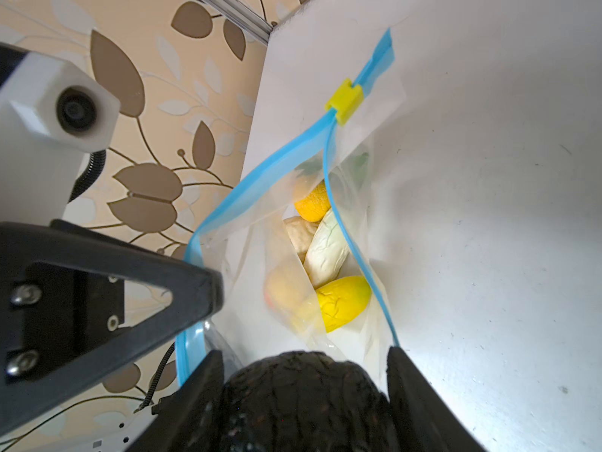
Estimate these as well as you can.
> Camera distance of pixel <433, 260>?
Close to 25.4 centimetres.
> How far off is pixel <324, 54> from whoever took this picture?
Roughly 44.7 centimetres from the viewpoint.
> the depth at pixel <163, 99>?
It's about 58.5 centimetres away.
> depth from camera for pixel <336, 415>
About 7.9 centimetres.
